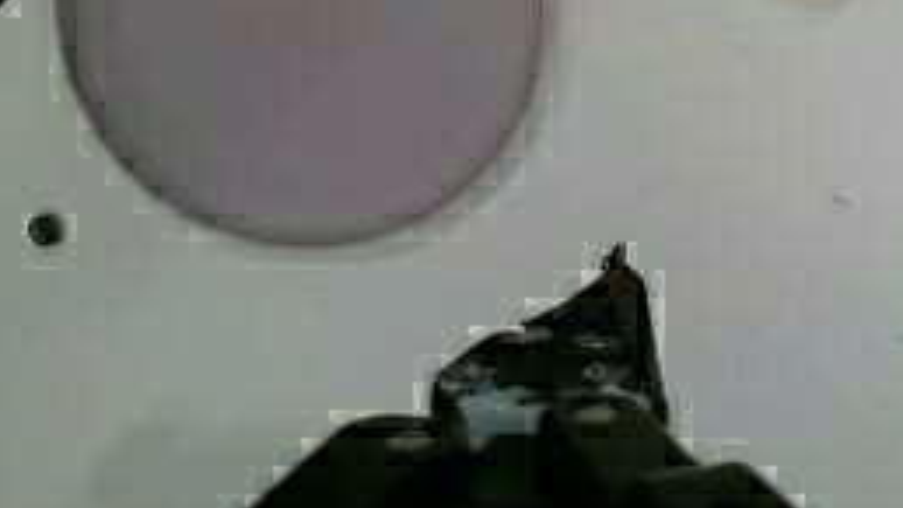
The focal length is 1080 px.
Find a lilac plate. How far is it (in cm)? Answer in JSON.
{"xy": [299, 1], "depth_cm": 49.1}
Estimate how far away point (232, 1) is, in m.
0.488
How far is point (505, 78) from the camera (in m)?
0.500
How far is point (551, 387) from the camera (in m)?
0.119
